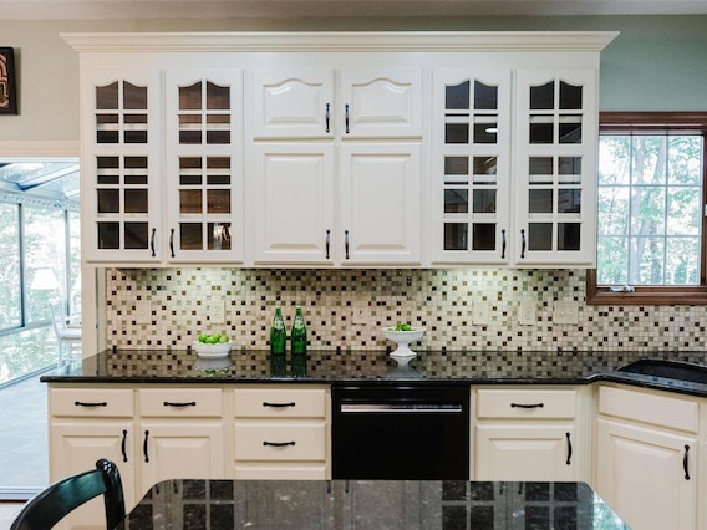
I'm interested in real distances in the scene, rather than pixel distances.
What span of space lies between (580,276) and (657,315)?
0.47 metres

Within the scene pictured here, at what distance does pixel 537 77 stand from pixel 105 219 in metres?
2.21

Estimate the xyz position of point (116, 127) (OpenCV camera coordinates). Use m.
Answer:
(-1.17, -0.68, 2.47)

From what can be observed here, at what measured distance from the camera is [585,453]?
226 centimetres

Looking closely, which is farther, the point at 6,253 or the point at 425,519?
the point at 6,253

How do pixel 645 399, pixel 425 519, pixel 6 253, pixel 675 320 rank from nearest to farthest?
1. pixel 425 519
2. pixel 645 399
3. pixel 675 320
4. pixel 6 253

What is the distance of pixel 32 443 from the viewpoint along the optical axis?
3790 millimetres

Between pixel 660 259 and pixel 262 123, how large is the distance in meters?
2.31

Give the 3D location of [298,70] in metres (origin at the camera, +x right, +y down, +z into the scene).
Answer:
(-0.27, -0.94, 2.42)

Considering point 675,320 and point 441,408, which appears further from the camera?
point 675,320

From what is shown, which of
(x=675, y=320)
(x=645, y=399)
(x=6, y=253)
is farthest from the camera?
(x=6, y=253)

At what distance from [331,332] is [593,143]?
1645 mm

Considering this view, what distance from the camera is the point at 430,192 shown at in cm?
243

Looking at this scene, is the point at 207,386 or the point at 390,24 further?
the point at 390,24

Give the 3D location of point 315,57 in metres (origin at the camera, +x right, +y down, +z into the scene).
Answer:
(-0.18, -1.00, 2.43)

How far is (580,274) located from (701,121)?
1.05 metres

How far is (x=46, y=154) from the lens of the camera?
2801 mm

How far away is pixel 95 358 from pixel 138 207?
827 mm

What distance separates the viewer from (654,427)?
2.14 meters

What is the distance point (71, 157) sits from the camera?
2.80 metres

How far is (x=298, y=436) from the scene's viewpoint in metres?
2.24

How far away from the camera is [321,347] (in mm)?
2813

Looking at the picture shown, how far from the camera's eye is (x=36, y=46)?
2792 mm
